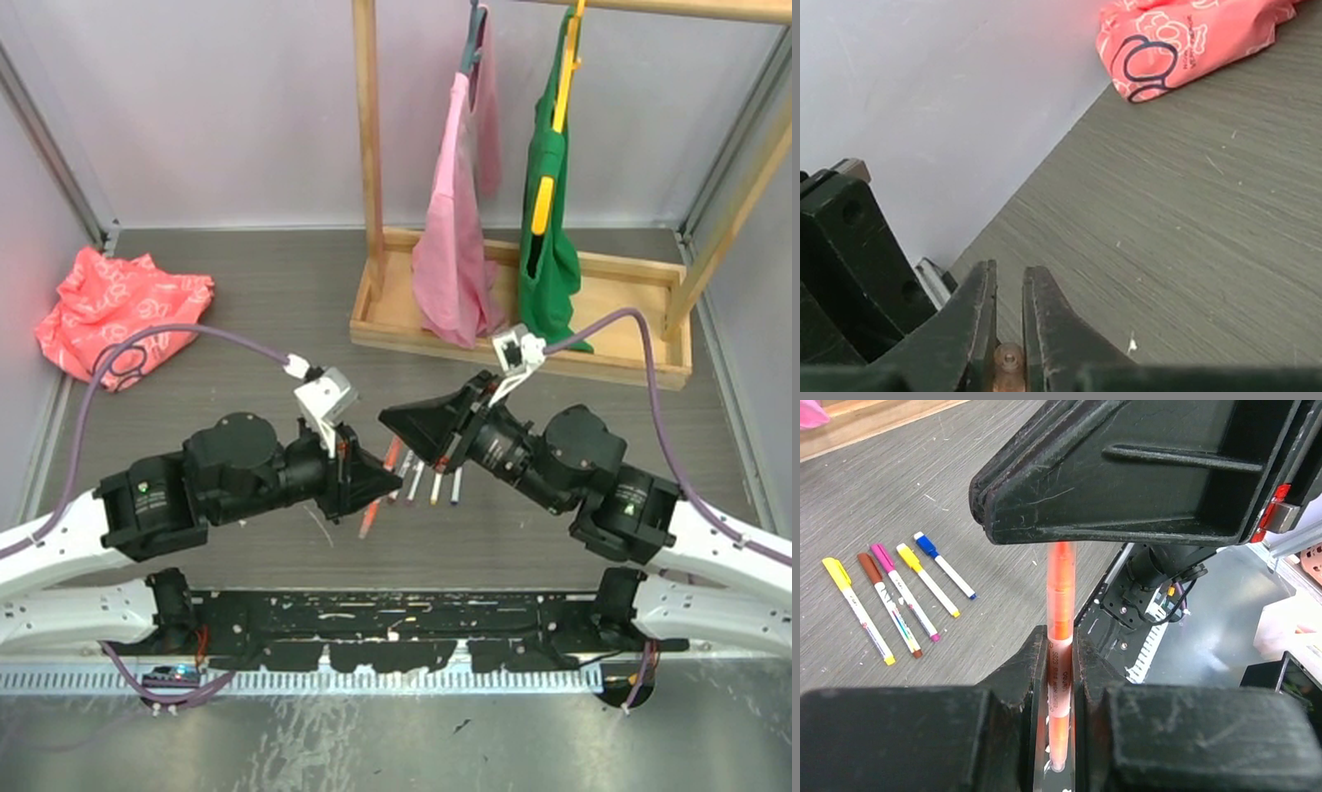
foreground pick, the spot at pixel (x=840, y=184) vs the spot at pixel (x=1209, y=233):
the spot at pixel (x=840, y=184)
estimated depth of the spot at pixel (x=1067, y=46):
815 mm
closer one (the spot at pixel (x=830, y=247), the spot at pixel (x=892, y=3)):
the spot at pixel (x=830, y=247)
3D dist the spot at pixel (x=1067, y=46) to the spot at pixel (x=1209, y=233):
389 mm
